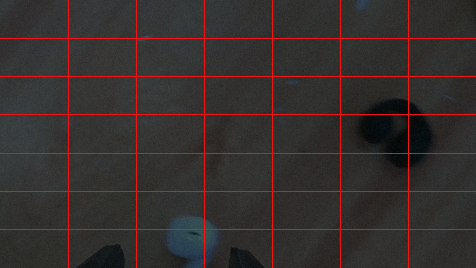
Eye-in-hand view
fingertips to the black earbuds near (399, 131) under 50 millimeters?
no

